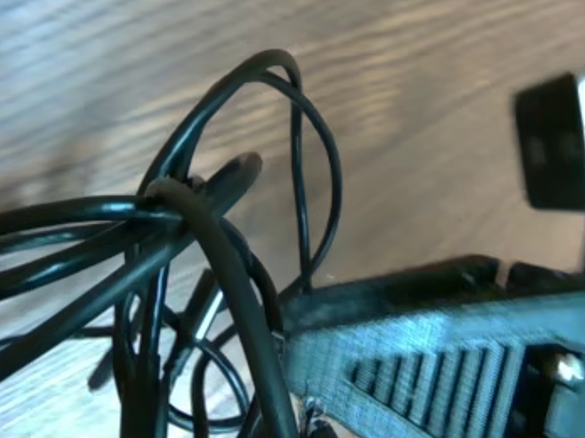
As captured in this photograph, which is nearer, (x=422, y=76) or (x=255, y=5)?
(x=255, y=5)

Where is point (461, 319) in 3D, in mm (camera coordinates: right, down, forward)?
(39, 23, 126)

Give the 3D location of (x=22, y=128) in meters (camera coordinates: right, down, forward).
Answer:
(-0.118, -0.039, 0.245)

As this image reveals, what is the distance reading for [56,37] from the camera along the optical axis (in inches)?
9.61

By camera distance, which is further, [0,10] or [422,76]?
[422,76]

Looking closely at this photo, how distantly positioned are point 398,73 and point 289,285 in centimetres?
14.9

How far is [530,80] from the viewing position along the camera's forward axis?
1.363ft

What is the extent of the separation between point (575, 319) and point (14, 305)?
0.783ft

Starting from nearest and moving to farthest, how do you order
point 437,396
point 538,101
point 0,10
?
point 437,396
point 538,101
point 0,10

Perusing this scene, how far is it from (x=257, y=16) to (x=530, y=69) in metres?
0.232

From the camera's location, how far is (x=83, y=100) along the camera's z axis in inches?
10.04

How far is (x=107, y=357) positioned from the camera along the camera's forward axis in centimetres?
28.6

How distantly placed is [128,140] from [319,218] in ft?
0.409

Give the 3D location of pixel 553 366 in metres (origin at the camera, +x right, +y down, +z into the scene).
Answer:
(0.061, 0.034, 0.124)

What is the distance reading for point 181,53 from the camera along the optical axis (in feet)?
0.899

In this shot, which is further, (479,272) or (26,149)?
(26,149)

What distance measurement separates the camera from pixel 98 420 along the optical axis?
0.292 m

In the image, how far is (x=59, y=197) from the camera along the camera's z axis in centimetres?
25.8

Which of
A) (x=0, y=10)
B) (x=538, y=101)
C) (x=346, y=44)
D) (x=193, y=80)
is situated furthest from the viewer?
(x=346, y=44)

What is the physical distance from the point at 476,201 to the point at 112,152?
0.271 m

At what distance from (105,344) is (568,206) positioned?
22.9cm

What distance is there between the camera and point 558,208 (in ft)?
0.549

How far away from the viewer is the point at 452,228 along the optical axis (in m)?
0.407
